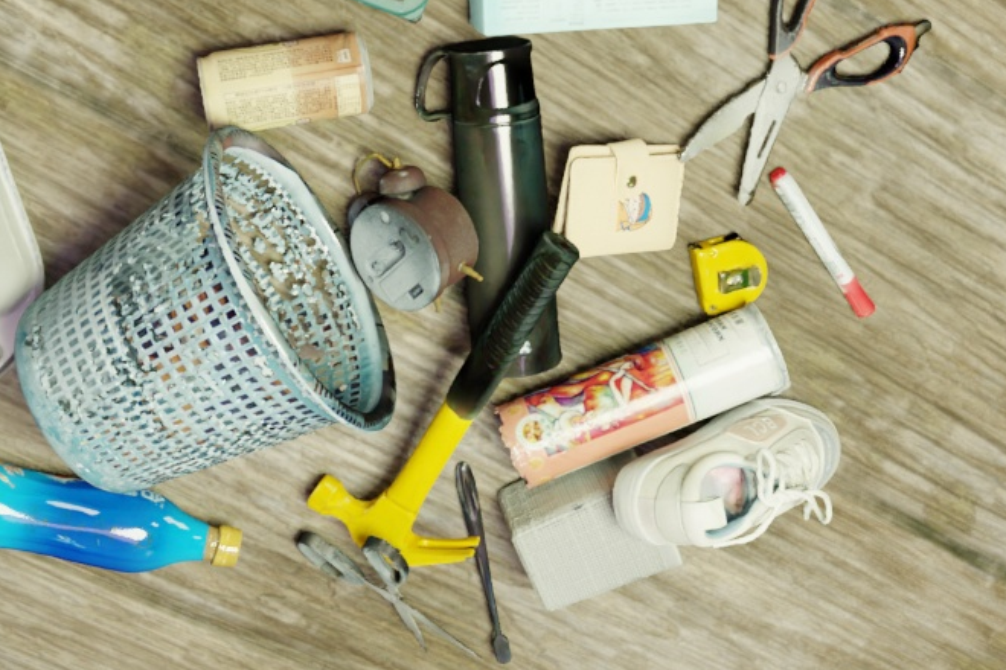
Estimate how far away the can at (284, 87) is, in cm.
97.4
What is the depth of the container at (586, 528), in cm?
109.2
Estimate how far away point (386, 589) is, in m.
1.083
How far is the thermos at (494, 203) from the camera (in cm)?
102.5
